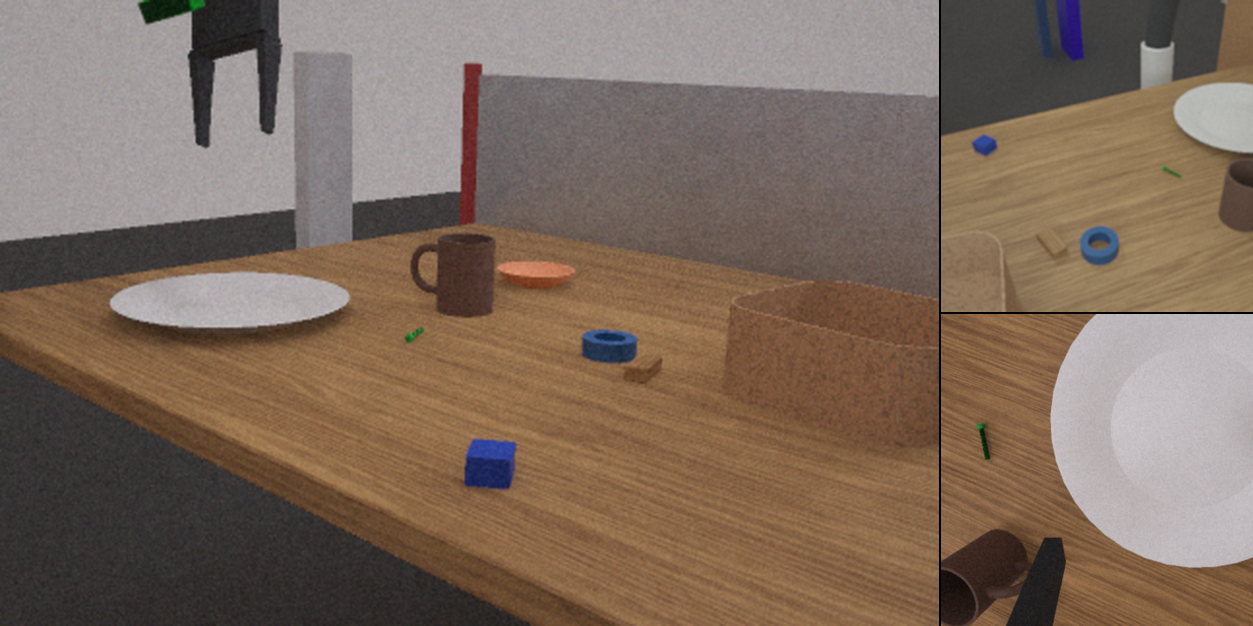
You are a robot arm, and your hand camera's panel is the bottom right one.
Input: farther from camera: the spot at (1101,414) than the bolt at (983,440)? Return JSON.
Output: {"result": false}
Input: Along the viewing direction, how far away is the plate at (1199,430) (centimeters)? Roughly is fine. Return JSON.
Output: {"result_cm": 30}
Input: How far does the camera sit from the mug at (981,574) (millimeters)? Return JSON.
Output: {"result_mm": 342}
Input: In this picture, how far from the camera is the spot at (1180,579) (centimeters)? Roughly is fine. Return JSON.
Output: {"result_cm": 35}
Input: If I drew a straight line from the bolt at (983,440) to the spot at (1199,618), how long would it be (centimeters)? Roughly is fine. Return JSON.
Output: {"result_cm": 30}
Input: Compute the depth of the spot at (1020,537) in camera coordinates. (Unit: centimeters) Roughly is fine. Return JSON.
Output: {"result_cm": 40}
